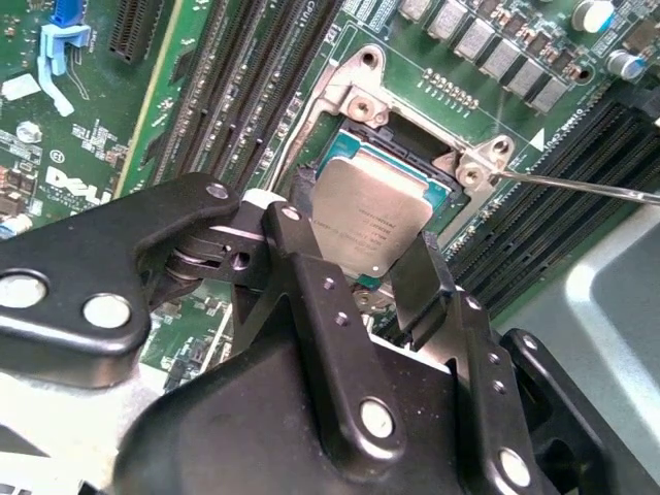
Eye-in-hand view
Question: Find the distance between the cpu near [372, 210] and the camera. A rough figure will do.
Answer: It's roughly 6 in from the lens.

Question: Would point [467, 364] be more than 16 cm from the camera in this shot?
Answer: No.

